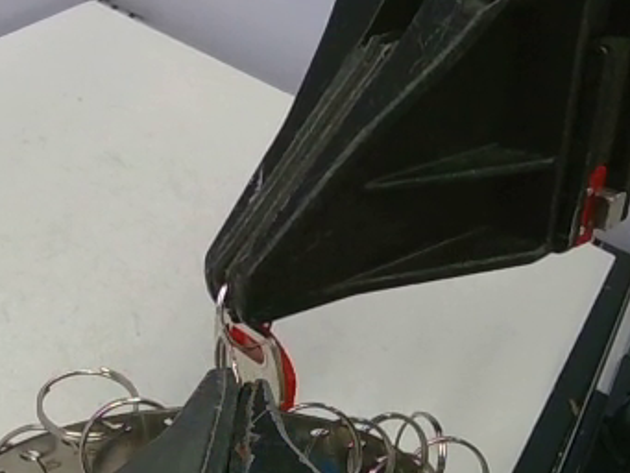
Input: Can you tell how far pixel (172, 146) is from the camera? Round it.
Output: 0.74 metres
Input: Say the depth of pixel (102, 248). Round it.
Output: 0.61 metres
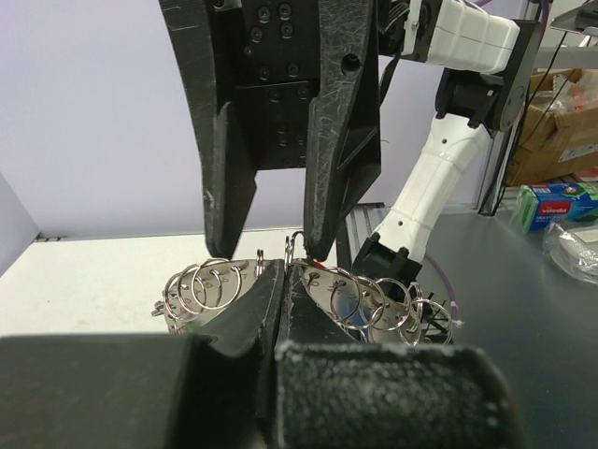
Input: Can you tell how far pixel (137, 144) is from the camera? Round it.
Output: 0.74 metres
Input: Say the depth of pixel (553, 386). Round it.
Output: 0.48 metres
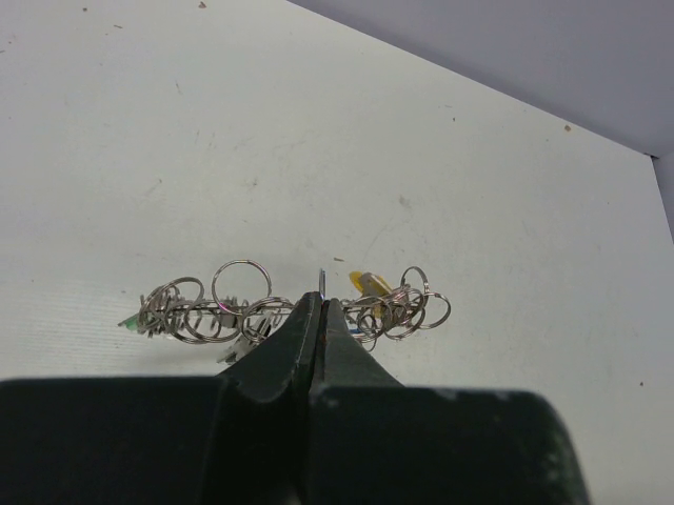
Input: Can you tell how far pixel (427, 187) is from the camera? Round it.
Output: 0.55 metres
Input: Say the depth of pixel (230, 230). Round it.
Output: 0.42 metres
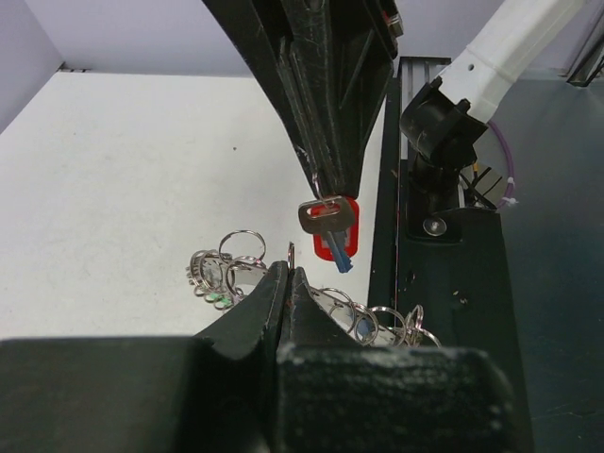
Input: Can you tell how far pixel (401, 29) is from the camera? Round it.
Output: 0.18 metres
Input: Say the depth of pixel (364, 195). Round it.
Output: 0.54 metres
